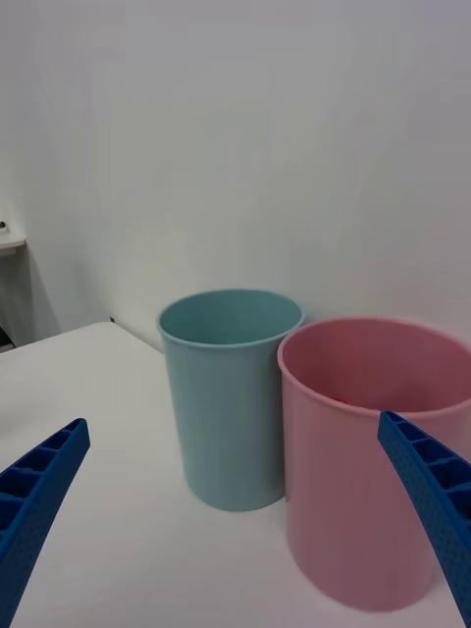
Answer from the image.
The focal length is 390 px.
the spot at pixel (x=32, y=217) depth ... 1313 mm
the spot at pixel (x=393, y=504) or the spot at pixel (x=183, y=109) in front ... the spot at pixel (x=393, y=504)
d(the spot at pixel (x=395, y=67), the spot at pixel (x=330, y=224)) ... 150 mm
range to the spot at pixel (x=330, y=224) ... 419 mm
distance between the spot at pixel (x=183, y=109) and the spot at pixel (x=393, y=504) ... 543 mm
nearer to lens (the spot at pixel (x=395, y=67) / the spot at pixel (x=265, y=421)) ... the spot at pixel (x=395, y=67)
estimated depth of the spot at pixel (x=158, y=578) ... 381 mm
